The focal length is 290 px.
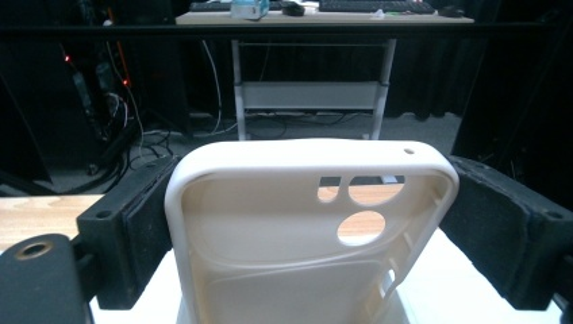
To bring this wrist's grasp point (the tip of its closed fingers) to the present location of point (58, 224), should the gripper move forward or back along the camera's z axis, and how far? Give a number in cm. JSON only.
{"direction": "forward", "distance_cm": 20.4}

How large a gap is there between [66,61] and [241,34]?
0.901m

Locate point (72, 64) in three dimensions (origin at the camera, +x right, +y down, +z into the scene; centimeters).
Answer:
(-106.0, -48.7, 144.8)

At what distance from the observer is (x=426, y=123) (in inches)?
79.23

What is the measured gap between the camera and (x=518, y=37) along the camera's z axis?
2.825 feet

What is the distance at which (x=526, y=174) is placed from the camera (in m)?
1.107

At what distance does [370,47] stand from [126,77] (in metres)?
1.440

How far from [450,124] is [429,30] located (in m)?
1.340

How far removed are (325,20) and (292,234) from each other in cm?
101.1

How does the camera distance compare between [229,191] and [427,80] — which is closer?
[229,191]

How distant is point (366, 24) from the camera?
87.0 cm

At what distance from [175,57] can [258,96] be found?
1.490 ft

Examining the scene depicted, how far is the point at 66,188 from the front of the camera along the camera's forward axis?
1.432 metres

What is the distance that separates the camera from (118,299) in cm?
6.9

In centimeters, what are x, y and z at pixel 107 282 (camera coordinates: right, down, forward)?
(-4.1, 2.8, 6.8)

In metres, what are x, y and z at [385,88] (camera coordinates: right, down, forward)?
(0.513, -0.377, 1.500)

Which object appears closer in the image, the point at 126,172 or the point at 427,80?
the point at 126,172

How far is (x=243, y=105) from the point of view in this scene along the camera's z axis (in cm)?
157.0

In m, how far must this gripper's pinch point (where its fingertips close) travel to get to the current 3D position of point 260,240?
0.032

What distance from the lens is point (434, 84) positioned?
1928 millimetres

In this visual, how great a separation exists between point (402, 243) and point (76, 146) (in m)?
1.654

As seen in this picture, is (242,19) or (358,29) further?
(242,19)

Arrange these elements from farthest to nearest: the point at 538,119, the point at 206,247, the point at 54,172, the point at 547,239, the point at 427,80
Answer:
the point at 427,80 → the point at 54,172 → the point at 538,119 → the point at 206,247 → the point at 547,239

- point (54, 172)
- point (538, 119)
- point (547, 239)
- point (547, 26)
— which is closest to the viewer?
point (547, 239)

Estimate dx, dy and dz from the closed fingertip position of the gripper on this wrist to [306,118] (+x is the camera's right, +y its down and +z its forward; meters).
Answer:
(0.133, -0.310, 1.922)

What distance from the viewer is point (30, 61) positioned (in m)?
1.112

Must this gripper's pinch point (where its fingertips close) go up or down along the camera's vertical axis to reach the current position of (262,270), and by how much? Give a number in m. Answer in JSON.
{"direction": "down", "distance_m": 0.031}
